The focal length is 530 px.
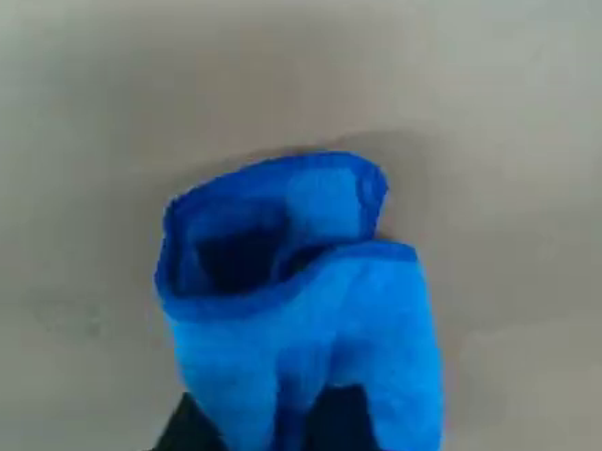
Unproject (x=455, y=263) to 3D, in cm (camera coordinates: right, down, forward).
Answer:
(5.9, 1.5, 20.0)

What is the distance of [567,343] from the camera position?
211mm

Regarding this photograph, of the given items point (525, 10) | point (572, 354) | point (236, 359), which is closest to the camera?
point (236, 359)

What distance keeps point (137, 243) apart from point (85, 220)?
0.069ft

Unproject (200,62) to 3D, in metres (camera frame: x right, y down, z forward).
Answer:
(-0.033, -0.054, 0.178)

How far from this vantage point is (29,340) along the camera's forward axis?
222 millimetres

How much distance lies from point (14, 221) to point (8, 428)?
0.348ft

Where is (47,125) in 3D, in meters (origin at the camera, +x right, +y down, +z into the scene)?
(-0.089, -0.035, 0.188)

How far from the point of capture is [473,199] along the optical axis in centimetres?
19.1

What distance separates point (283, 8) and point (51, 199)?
109 millimetres

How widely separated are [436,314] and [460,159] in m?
0.063

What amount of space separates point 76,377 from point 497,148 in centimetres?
19.5

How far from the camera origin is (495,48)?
0.172 m

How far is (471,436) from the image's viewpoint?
0.758ft

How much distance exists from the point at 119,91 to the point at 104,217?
0.048 m

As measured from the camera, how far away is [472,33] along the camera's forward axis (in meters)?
0.171

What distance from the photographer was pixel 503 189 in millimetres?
189

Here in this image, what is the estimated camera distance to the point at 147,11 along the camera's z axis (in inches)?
6.81

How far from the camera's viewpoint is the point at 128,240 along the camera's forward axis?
7.99 inches

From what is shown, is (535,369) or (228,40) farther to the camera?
(535,369)

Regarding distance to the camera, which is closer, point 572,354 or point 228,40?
point 228,40

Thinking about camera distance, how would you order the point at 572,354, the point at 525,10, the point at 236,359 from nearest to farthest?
the point at 236,359
the point at 525,10
the point at 572,354
